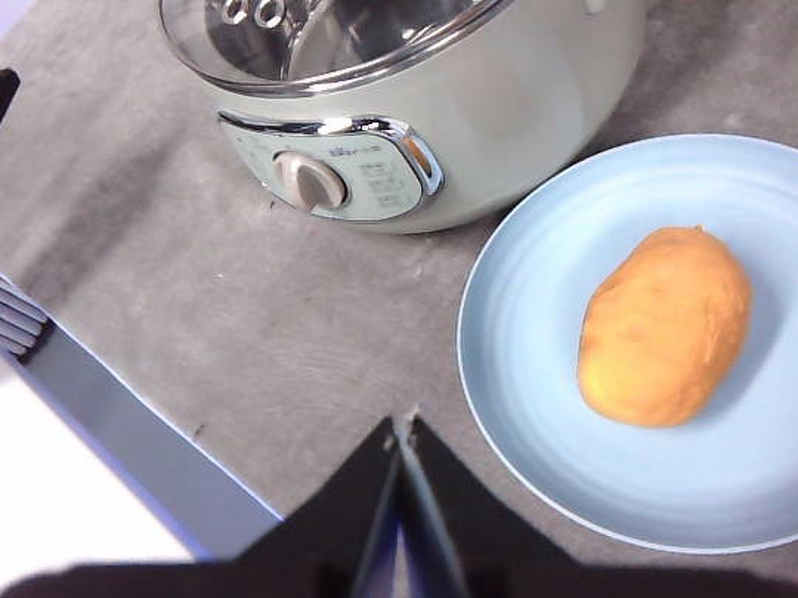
If a sideways scanning beam hits the lid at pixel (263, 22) after the potato, is it travelling toward the right or left?
left

Under the rule 'ignore the lid unless it is the farther of it and the potato from the lens', is the lid ignored?
no

If the robot turns its camera a little to the left, does the potato move toward the middle of the view?
no

Where should a text box go to avoid covering the lid, right or left?
right

A robot ignoring depth compares the image sizes of the potato and the lid. Would it underestimate or overestimate the true size of the lid relative to the potato?
underestimate

On which side should I place a label so it sits over the plate at pixel (760, 473), right or left?
right

